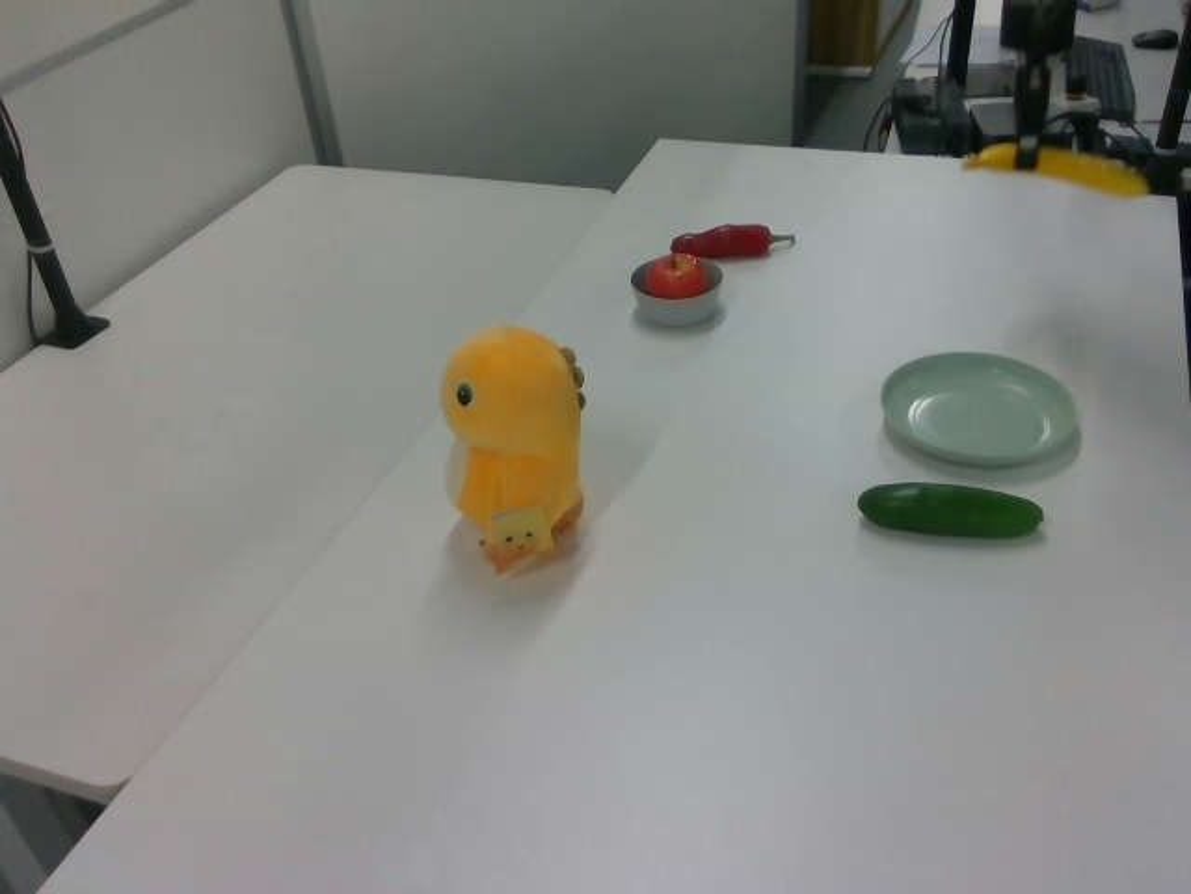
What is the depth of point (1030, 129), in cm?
121.4
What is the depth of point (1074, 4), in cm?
117.7
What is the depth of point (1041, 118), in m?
1.20
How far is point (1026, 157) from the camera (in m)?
1.24
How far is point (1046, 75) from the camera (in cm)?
121.0
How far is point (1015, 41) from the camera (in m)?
1.20
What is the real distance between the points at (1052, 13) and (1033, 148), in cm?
13.8
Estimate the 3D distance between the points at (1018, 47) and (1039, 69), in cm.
3.2
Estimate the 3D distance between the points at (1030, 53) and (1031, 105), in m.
0.05
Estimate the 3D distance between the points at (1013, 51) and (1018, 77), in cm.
3.1
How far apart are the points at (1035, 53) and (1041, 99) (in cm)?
5.1
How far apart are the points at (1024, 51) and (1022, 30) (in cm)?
2.1
